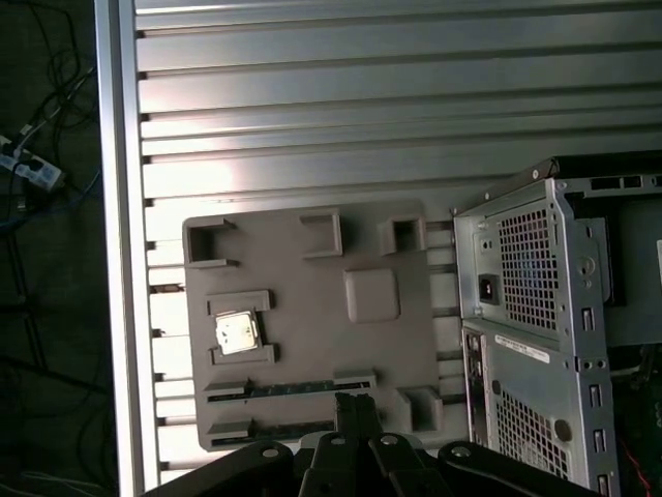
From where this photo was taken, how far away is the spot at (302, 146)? ~0.380 m
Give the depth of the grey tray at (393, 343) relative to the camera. ~0.367 m
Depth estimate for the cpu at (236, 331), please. ~0.352 m
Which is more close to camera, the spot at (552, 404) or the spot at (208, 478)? the spot at (208, 478)
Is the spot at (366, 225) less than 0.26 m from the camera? nope
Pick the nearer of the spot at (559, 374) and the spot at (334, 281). the spot at (559, 374)
